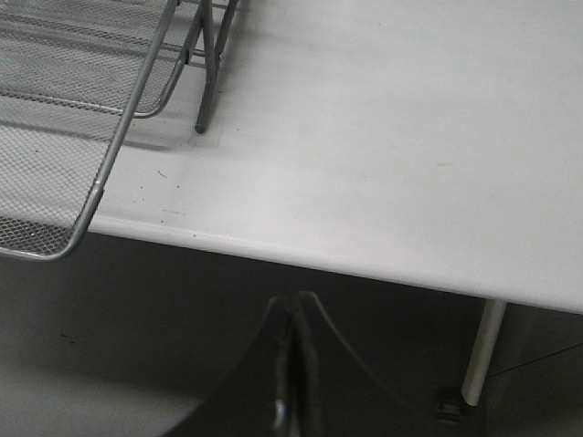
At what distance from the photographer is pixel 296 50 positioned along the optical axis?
51.3cm

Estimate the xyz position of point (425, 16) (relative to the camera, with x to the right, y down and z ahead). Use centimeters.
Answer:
(16.5, -25.0, 55.7)

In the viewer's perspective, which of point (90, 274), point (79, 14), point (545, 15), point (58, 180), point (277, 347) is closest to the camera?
point (277, 347)

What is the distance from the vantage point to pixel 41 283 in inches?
46.38

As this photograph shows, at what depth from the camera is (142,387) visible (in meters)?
1.077

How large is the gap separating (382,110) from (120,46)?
0.941ft

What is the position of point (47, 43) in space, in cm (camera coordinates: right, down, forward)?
(-25.7, -18.5, 47.4)

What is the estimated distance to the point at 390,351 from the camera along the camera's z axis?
1.089 metres

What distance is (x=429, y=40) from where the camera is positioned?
1.762ft

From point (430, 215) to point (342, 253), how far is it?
95mm

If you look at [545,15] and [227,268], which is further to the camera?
[227,268]

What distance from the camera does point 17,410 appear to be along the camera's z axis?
1.039m

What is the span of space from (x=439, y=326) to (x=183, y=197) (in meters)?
0.891

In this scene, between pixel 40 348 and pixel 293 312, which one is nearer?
pixel 293 312

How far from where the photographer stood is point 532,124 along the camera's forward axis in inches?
19.20

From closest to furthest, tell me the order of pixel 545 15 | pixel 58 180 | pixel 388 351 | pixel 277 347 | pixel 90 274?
pixel 277 347
pixel 58 180
pixel 545 15
pixel 388 351
pixel 90 274

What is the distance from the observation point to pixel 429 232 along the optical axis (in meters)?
0.416

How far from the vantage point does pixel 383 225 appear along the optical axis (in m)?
0.416

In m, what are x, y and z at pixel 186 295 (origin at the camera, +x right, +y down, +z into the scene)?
(-0.273, 0.200, 1.181)

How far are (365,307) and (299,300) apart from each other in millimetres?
1053

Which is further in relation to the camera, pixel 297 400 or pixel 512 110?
pixel 512 110

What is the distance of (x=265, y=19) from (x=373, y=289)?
0.777 metres

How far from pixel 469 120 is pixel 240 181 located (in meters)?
0.254
